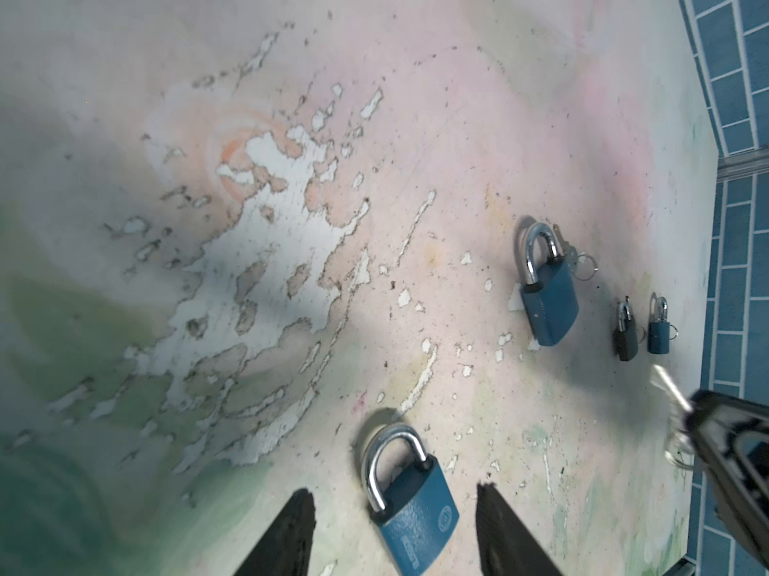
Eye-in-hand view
With the gripper as reference, the blue padlock at pixel column 413, row 519 sits to the right.
The fingertips would draw level with the blue padlock at pixel column 413, row 519 after a forward move of 25 millimeters.
Pointing the TCP at the blue padlock at pixel column 413, row 519 means moving it in the image down.
